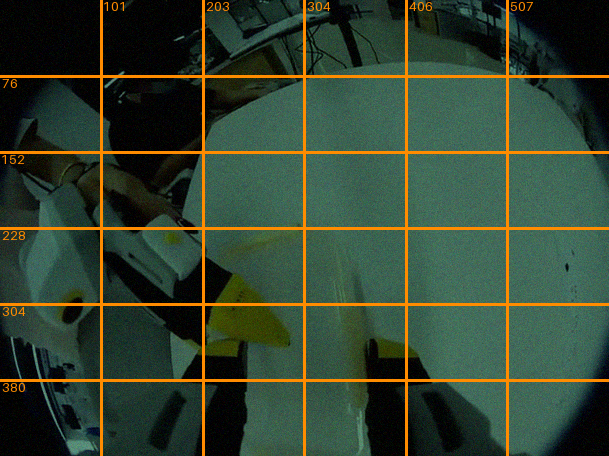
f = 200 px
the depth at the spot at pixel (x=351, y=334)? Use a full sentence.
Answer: The range from the camera to the spot at pixel (x=351, y=334) is 16.5 cm.
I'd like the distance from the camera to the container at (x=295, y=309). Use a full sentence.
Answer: From where the picture was taken, the container at (x=295, y=309) is about 19.2 cm away.
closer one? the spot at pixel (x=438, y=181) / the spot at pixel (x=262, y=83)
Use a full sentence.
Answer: Of the spot at pixel (x=262, y=83) and the spot at pixel (x=438, y=181), the one nearer the lens is the spot at pixel (x=438, y=181).
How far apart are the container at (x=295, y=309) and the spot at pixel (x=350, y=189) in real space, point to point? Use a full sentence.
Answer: The straight-line distance between the container at (x=295, y=309) and the spot at pixel (x=350, y=189) is 14.0 cm.
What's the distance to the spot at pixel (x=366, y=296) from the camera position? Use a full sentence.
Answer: The distance between the lens and the spot at pixel (x=366, y=296) is 17.2 cm.
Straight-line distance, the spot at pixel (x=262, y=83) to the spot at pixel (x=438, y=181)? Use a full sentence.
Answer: A straight line from the spot at pixel (x=262, y=83) to the spot at pixel (x=438, y=181) would be 97.0 cm long.
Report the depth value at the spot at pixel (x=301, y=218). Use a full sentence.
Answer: The scene depth at the spot at pixel (x=301, y=218) is 22.3 cm.
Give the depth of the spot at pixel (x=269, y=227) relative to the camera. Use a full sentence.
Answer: From the lens, the spot at pixel (x=269, y=227) is about 23.4 cm away.
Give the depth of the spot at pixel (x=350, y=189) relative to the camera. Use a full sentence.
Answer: The z-distance from the camera to the spot at pixel (x=350, y=189) is 21.3 cm.
